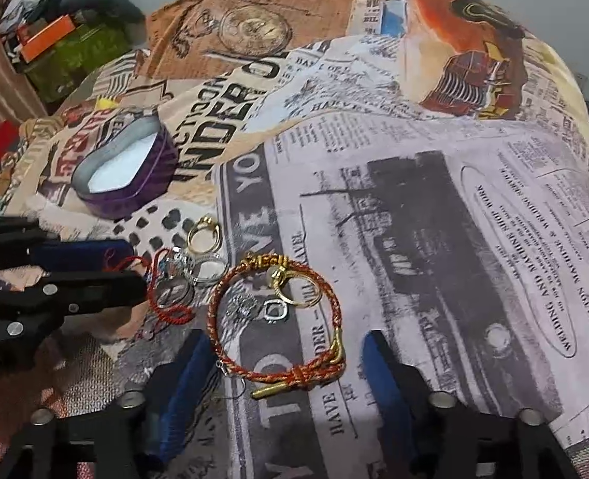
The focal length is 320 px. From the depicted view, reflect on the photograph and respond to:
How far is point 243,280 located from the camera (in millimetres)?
145

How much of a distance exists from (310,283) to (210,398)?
66 mm

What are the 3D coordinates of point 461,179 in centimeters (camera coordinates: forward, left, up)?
(18.1, -10.5, 3.9)

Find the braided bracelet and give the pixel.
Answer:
[277,325]

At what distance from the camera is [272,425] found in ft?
0.325

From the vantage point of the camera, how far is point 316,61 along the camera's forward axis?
0.327m

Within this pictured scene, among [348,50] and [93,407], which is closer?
[93,407]

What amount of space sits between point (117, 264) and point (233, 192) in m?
0.076

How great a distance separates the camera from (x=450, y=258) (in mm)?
152

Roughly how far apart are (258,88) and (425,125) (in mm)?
179

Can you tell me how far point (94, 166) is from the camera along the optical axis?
0.851 feet

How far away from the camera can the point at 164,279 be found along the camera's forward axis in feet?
0.489

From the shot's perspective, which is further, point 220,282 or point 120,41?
point 120,41

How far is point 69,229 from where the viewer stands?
0.240 m

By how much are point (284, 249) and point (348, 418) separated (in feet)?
0.276

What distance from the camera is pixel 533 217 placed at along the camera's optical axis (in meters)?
0.157

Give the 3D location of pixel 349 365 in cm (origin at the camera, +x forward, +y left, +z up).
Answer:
(11.8, -2.2, -4.9)

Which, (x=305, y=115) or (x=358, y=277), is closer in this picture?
(x=358, y=277)
